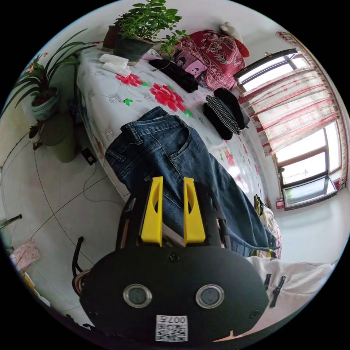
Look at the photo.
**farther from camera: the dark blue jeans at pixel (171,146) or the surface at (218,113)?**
the surface at (218,113)

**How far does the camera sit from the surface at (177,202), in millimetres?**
279 mm

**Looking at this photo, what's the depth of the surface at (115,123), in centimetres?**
24.4 cm

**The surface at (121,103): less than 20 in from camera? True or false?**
true

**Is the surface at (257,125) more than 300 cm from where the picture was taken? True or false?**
false

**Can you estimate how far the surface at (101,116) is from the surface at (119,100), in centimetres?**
8.1 cm

